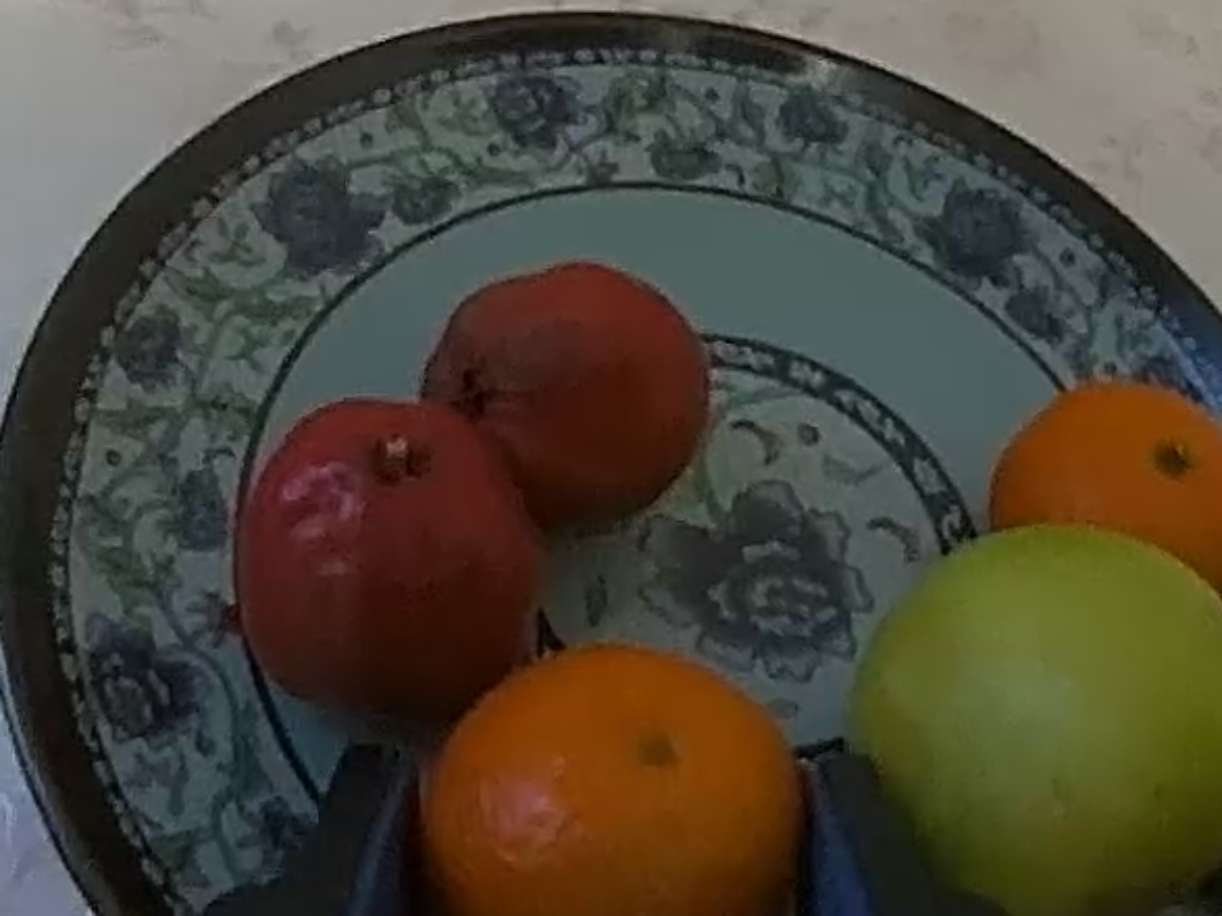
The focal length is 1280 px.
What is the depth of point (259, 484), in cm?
12.4
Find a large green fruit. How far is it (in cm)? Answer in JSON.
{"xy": [1062, 706], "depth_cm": 10.9}
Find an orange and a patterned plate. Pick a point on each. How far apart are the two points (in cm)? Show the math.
Orange: pixel (611, 819), depth ~ 10.5 cm
Patterned plate: pixel (887, 273), depth ~ 19.3 cm
Difference in the image plane ~ 7.4 cm
Depth difference = 19.3 - 10.5 = 8.8 cm
Total distance = sqrt(difference in the image plane**2 + depth difference**2) = sqrt(7.4**2 + 8.8**2) = 11.5 cm
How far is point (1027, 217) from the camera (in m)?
0.196
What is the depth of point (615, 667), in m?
0.115
